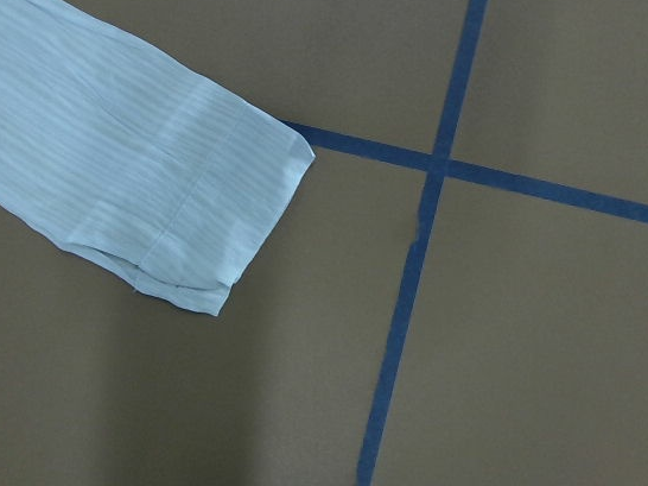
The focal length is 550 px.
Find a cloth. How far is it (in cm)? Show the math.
Pixel: (122, 153)
Edge pixels: (17, 215), (126, 32)
Span in the image = sqrt((126 - 17)^2 + (215 - 32)^2) = 213 px
Actual span: about 11.4 cm
Depth = focal length * actual span / span in the image = 550 * 11.4 / 213 = 29.4 cm
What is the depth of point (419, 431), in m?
0.293
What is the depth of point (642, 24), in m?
0.281
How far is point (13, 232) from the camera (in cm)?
29.9
